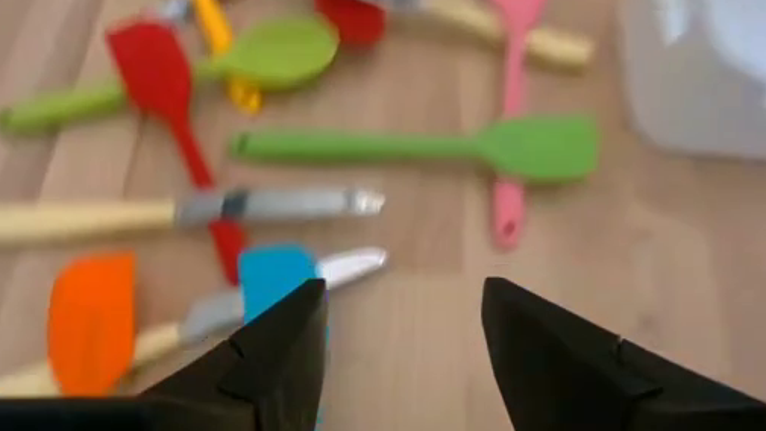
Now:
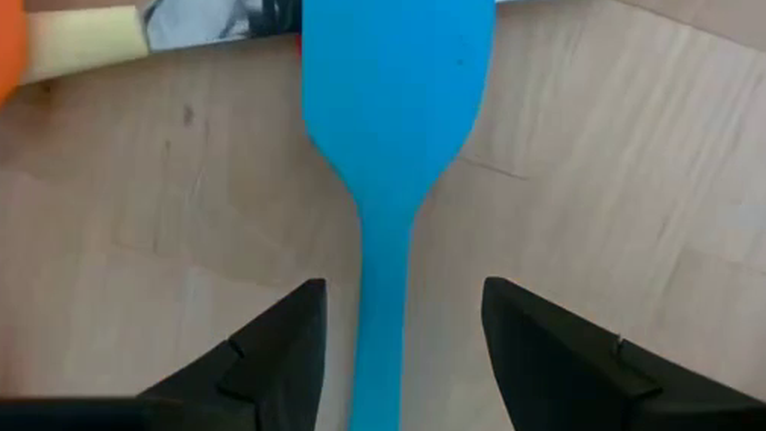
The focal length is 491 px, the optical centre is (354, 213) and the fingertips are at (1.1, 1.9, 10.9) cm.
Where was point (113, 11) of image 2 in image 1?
[167, 325]
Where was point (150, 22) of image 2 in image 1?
[182, 327]
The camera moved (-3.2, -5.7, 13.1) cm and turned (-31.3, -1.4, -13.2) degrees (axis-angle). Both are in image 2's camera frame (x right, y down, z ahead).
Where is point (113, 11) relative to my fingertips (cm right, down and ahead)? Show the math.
In image 1: (167, 325)
Lens distortion: small
Corrected for the turn = (167, 325) rotated by (31.3, 1.4, 13.2) degrees = (182, 4)
Disparity in x = 182 - 113 = 69 px
Pixels from centre = 182 - 354 = -172 px
Depth = (focal length · move right - pixels from centre · move ahead) / disparity = (491 · (-3.2) - (-172) · 13.1) / 69 = (-1571.2 - (-2253.2)) / 69 = 682 / 69 = 9.9 cm
Right of the camera = (x - centre x) · depth / focal length = (113 - 354) · 9.9 / 491 = -4.9 cm
Down from the camera = (y - centre y) · depth / focal length = (11 - 213) · 9.9 / 491 = -4.1 cm
Offset = (right, down, depth) - fingertips = (-4.9, -4.1, 9.9) - (1.1, 1.9, 10.9) = (-6.0, -6.0, -1.0) cm
Would closing now pinch that exact spot? no
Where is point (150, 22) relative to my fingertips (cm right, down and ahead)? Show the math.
In image 1: (182, 327)
Lens distortion: small
Corrected for the turn = (182, 327) rotated by (31.3, 1.4, 13.2) degrees = (198, 10)
Disparity in x = 198 - 150 = 48 px
Pixels from centre = 198 - 354 = -156 px
Depth = (focal length · move right - pixels from centre · move ahead) / disparity = (491 · (-3.2) - (-156) · 13.1) / 48 = (-1571.2 - (-2043.6)) / 48 = 472.4 / 48 = 9.8 cm
Right of the camera = (x - centre x) · depth / focal length = (150 - 354) · 9.8 / 491 = -4.1 cm
Down from the camera = (y - centre y) · depth / focal length = (22 - 213) · 9.8 / 491 = -3.8 cm
Offset = (right, down, depth) - fingertips = (-4.1, -3.8, 9.8) - (1.1, 1.9, 10.9) = (-5.2, -5.7, -1.1) cm
Would closing now pinch that exact spot? no
